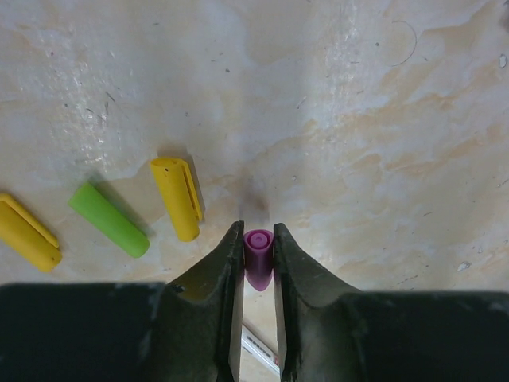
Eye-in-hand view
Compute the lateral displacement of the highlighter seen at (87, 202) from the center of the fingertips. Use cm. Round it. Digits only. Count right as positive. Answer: -7
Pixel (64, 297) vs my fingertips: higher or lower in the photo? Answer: Lower.
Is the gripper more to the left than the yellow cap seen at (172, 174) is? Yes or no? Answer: No.
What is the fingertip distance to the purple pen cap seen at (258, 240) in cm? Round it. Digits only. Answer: 2
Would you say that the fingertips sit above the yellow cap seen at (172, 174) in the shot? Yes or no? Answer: No.
